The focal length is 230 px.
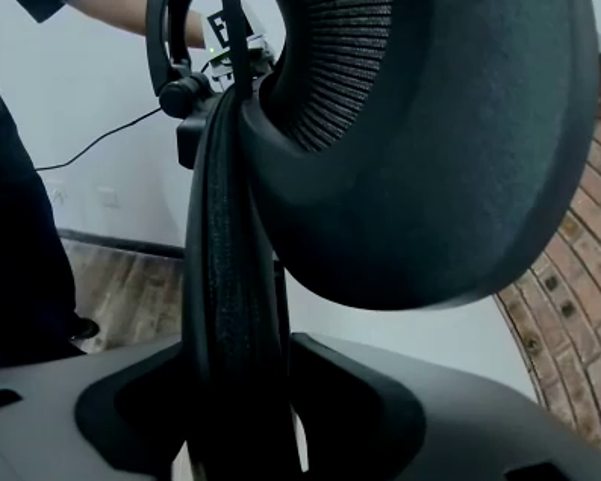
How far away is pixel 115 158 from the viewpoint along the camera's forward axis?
0.680 meters

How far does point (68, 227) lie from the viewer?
0.857m

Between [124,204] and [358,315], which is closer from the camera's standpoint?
[358,315]

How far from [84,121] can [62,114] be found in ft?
0.339

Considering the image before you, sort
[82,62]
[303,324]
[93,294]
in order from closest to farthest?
1. [303,324]
2. [82,62]
3. [93,294]

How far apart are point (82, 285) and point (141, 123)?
881 millimetres

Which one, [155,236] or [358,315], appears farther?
[155,236]

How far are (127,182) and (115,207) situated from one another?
0.181 meters

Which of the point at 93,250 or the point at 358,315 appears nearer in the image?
the point at 358,315

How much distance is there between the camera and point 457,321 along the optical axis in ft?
1.516

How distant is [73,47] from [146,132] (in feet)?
1.350

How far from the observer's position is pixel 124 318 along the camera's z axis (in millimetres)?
853

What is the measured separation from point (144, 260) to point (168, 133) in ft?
2.416

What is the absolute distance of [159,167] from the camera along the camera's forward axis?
2.475 feet

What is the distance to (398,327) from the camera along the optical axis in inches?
15.72

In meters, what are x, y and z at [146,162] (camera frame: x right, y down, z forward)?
(-0.591, -0.304, 0.727)

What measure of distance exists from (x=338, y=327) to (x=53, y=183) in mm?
1294

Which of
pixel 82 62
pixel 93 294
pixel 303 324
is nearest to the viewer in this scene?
pixel 303 324

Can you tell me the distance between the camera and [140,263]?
1.032 meters

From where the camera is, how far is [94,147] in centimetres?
62.4

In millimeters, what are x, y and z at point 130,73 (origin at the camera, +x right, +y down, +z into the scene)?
(-523, -545, 497)

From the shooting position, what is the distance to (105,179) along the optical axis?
2.395 feet

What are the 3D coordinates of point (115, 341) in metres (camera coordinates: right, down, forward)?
(-0.799, 0.474, 0.775)
